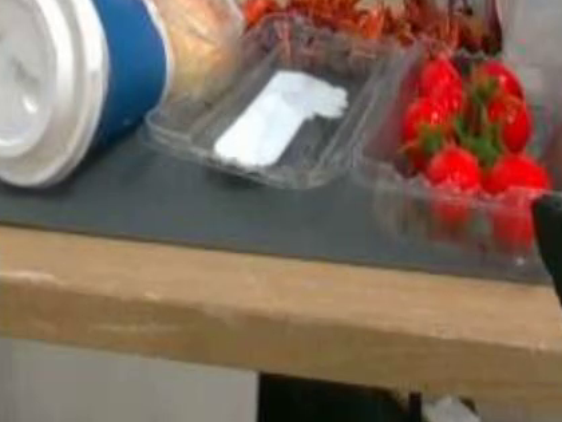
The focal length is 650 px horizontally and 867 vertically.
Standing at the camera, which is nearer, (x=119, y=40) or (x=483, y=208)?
(x=483, y=208)

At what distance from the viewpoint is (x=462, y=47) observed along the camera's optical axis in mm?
493

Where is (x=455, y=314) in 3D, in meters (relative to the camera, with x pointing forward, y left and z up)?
(0.256, -0.066, -0.029)

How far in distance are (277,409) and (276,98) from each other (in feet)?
2.984

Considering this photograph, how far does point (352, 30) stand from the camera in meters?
0.493

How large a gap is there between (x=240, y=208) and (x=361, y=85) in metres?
0.140

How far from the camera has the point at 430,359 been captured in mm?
247

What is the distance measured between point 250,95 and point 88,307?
17.2 cm

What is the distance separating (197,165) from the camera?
33.5 centimetres

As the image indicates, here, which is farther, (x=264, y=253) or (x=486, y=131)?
(x=486, y=131)

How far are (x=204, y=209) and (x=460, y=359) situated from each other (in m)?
0.121

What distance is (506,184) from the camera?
0.932 ft

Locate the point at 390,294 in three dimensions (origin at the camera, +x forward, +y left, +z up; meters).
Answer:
(0.262, -0.042, -0.025)

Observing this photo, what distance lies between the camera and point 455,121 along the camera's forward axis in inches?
13.45

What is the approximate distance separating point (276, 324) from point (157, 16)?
189 mm

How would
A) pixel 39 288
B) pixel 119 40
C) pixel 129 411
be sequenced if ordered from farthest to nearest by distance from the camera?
pixel 129 411 → pixel 119 40 → pixel 39 288

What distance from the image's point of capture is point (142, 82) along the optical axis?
346mm

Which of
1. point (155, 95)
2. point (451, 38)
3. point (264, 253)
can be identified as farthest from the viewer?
point (451, 38)

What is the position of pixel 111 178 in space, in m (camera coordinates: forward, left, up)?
(0.317, 0.084, 0.011)

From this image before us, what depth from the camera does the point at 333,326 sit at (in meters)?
0.245

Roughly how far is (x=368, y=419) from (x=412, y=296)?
3.348 ft

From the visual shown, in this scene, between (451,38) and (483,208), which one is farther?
(451,38)

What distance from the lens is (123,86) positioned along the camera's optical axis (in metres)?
0.324
